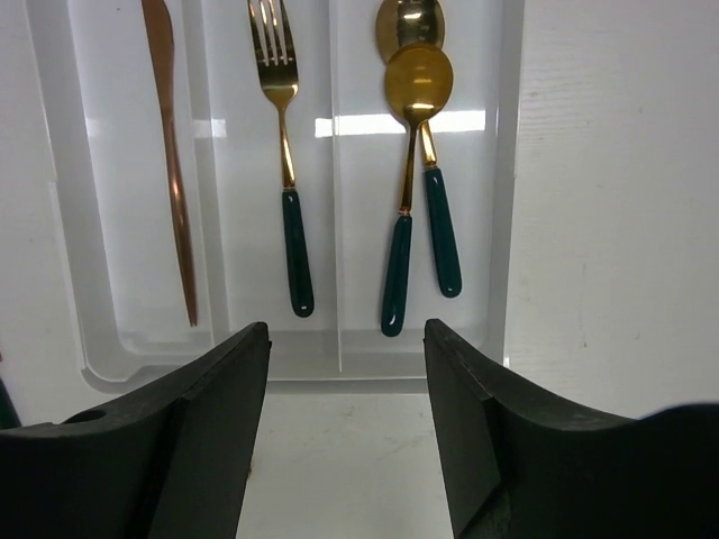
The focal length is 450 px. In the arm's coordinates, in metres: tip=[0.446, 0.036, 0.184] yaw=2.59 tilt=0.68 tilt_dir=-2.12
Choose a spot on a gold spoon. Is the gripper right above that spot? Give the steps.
Gold spoon: at (418, 78)
Going straight down, the gripper lands at: (354, 258)
Error right in the picture ≈ 0.039 m
Error up in the picture ≈ 0.108 m
Picture right, in the arm's axes = (cos(yaw), sin(yaw)) = (cos(2.59), sin(2.59)) = (-0.852, 0.524)
Picture up, in the arm's axes = (-sin(yaw), cos(yaw)) = (-0.524, -0.852)
Move = error right · picture right + error up · picture up = 0.039 · (-0.852, 0.524) + 0.108 · (-0.524, -0.852) = (-0.090, -0.072) m
New position = tip + move = (0.446, 0.036) + (-0.090, -0.072) = (0.356, -0.036) m
Distance to move = √((-0.090)² + (-0.072)²) = 0.115 m
Lined up (within 0.02 m)? 0.115 ≥ 0.02, so no
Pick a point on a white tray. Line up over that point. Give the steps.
White tray: at (91, 42)
Going straight down, the gripper lands at: (354, 258)
Error right in the picture ≈ -0.156 m
Error up in the picture ≈ 0.135 m
Picture right, in the arm's axes = (cos(yaw), sin(yaw)) = (cos(2.59), sin(2.59)) = (-0.852, 0.524)
Picture up, in the arm's axes = (-sin(yaw), cos(yaw)) = (-0.524, -0.852)
Move = error right · picture right + error up · picture up = -0.156 · (-0.852, 0.524) + 0.135 · (-0.524, -0.852) = (0.062, -0.197) m
New position = tip + move = (0.446, 0.036) + (0.062, -0.197) = (0.508, -0.161) m
Distance to move = √(0.062² + (-0.197)²) = 0.207 m
Already lined up (within 0.02 m)? 0.207 ≥ 0.02, so no
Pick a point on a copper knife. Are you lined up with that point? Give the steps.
Copper knife: at (158, 21)
Going straight down, the gripper lands at: (354, 258)
Error right in the picture ≈ -0.114 m
Error up in the picture ≈ 0.145 m
Picture right, in the arm's axes = (cos(yaw), sin(yaw)) = (cos(2.59), sin(2.59)) = (-0.852, 0.524)
Picture up, in the arm's axes = (-sin(yaw), cos(yaw)) = (-0.524, -0.852)
Move = error right · picture right + error up · picture up = -0.114 · (-0.852, 0.524) + 0.145 · (-0.524, -0.852) = (0.021, -0.183) m
New position = tip + move = (0.446, 0.036) + (0.021, -0.183) = (0.467, -0.147) m
Distance to move = √(0.021² + (-0.183)²) = 0.184 m
Lined up (within 0.02 m)? 0.184 ≥ 0.02, so no
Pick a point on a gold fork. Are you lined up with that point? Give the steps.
Gold fork: at (275, 56)
Going straight down, the gripper lands at: (354, 258)
Error right in the picture ≈ -0.044 m
Error up in the picture ≈ 0.123 m
Picture right, in the arm's axes = (cos(yaw), sin(yaw)) = (cos(2.59), sin(2.59)) = (-0.852, 0.524)
Picture up, in the arm's axes = (-sin(yaw), cos(yaw)) = (-0.524, -0.852)
Move = error right · picture right + error up · picture up = -0.044 · (-0.852, 0.524) + 0.123 · (-0.524, -0.852) = (-0.027, -0.128) m
New position = tip + move = (0.446, 0.036) + (-0.027, -0.128) = (0.419, -0.092) m
Distance to move = √((-0.027)² + (-0.128)²) = 0.131 m
Lined up (within 0.02 m)? 0.131 ≥ 0.02, so no
